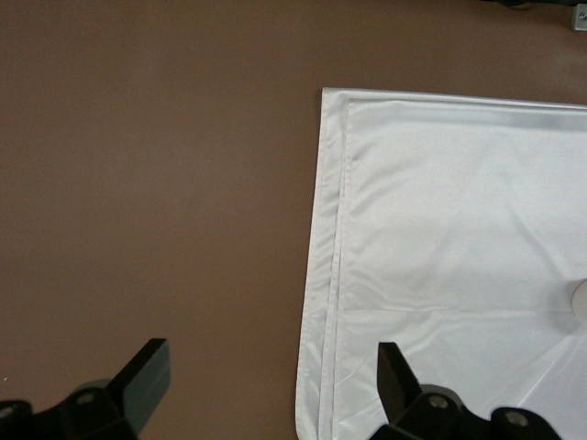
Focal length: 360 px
What's the camera depth reading for pixel column 489, row 160? A rough figure will do. Don't use digits.

Twenty-three inches.

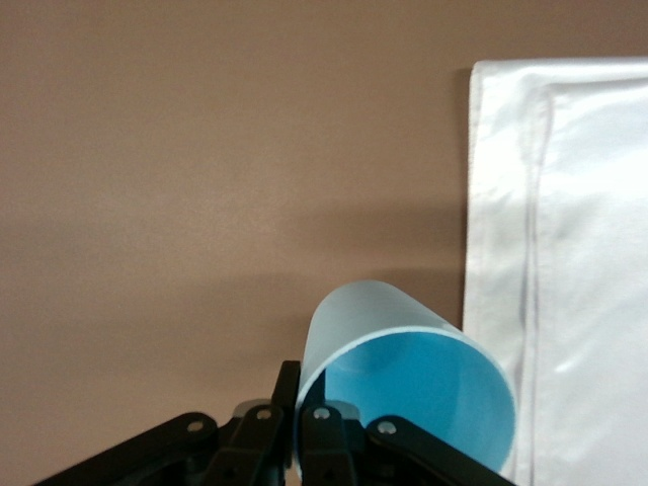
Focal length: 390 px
What's the camera depth reading for pixel column 284, row 344? A rough figure will do. Don't use digits.

Eleven inches.

